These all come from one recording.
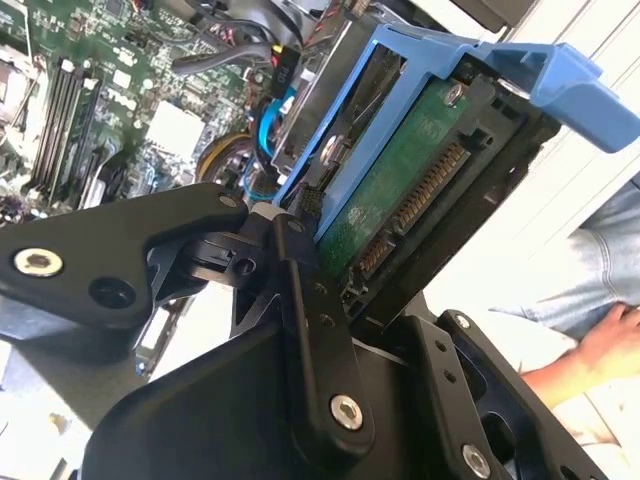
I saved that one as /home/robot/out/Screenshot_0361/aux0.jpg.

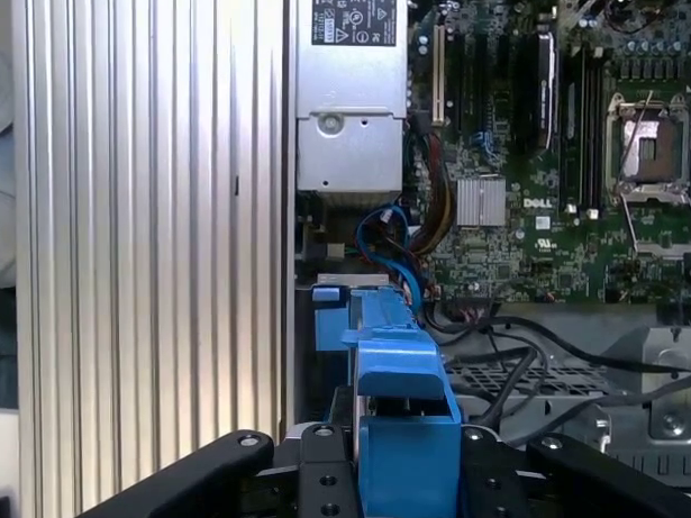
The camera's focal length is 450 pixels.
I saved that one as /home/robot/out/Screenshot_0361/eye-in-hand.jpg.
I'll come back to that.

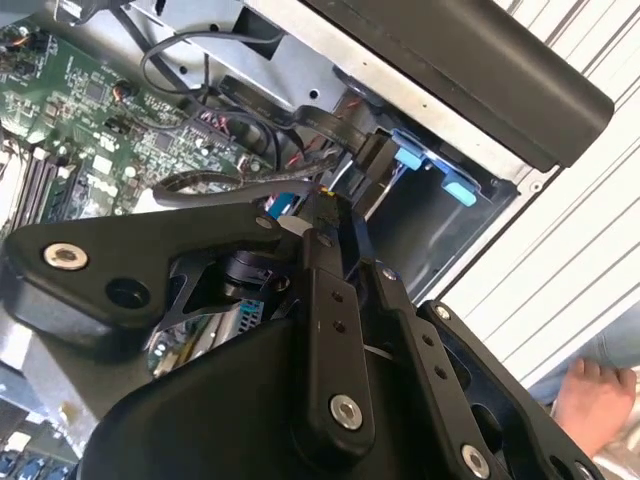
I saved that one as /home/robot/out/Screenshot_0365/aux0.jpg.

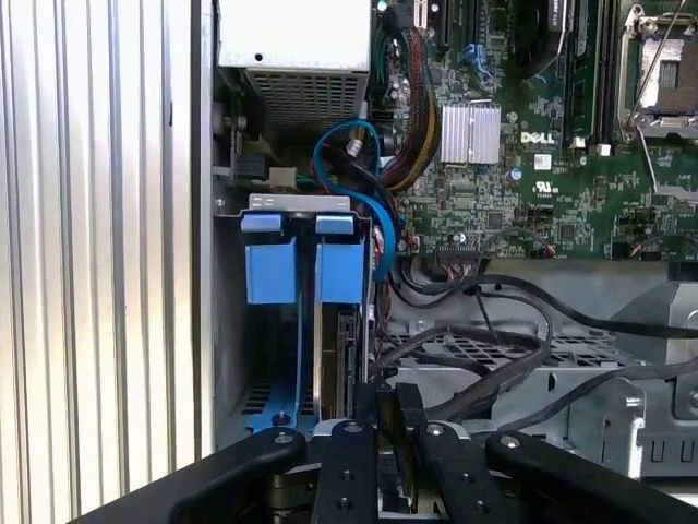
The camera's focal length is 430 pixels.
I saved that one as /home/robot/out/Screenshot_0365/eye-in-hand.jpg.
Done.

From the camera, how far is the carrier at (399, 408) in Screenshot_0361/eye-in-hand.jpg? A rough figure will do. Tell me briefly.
11 cm.
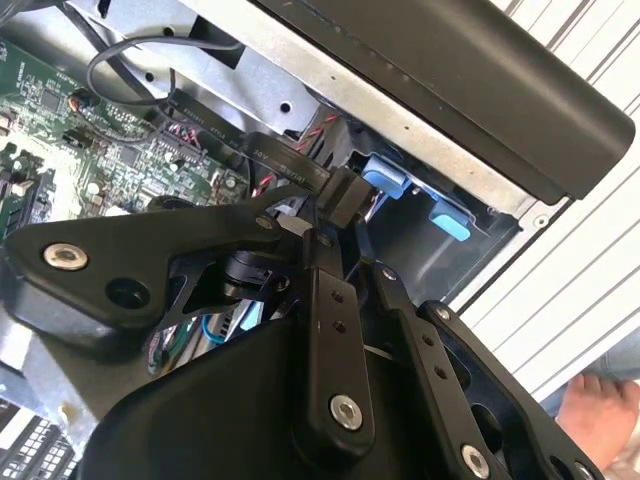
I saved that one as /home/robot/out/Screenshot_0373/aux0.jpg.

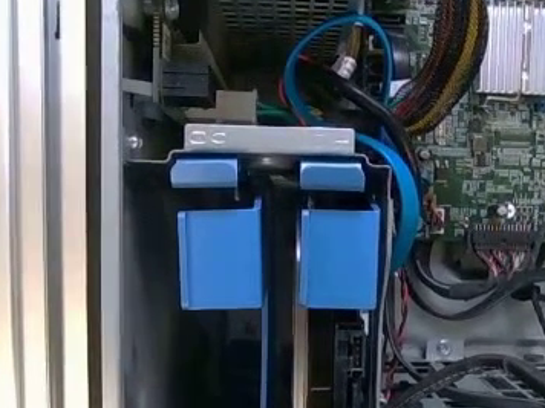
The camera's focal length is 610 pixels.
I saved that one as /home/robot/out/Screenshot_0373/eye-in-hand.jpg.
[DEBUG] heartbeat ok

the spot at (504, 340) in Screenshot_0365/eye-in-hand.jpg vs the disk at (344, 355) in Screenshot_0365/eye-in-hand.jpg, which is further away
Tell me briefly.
The spot at (504, 340) in Screenshot_0365/eye-in-hand.jpg, I'd say.
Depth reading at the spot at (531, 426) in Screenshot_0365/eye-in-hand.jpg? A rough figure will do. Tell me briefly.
I'd estimate 26 cm.
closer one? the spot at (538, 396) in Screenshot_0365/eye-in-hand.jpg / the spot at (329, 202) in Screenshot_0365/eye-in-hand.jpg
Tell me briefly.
The closer one is the spot at (329, 202) in Screenshot_0365/eye-in-hand.jpg.
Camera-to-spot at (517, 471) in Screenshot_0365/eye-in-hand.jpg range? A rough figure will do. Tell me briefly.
That's 10 cm.
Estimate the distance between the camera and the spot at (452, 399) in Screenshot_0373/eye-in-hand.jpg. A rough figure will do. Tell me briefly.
Around 22 cm.
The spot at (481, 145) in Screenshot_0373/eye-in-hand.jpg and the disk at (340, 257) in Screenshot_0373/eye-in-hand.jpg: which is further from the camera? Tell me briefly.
Farther: the spot at (481, 145) in Screenshot_0373/eye-in-hand.jpg
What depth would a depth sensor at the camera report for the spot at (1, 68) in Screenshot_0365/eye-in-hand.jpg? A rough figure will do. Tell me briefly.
32 cm.
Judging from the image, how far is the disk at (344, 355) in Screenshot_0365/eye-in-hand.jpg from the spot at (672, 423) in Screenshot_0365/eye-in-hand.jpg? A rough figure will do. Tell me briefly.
Estimated: 22 cm.
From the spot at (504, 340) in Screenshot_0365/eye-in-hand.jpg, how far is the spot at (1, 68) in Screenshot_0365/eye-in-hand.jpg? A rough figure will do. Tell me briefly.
43 cm
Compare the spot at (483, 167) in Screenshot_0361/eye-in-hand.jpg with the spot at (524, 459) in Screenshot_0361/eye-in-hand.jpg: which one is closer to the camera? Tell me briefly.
The nearer one is the spot at (524, 459) in Screenshot_0361/eye-in-hand.jpg.
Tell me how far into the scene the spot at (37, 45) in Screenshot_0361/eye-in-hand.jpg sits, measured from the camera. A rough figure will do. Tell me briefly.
I'd say 43 cm.
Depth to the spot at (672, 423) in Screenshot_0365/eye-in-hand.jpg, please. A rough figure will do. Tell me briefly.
The depth is 26 cm.
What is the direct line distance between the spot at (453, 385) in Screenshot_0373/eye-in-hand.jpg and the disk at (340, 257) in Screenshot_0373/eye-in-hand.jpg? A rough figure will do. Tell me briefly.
Estimated: 12 cm.
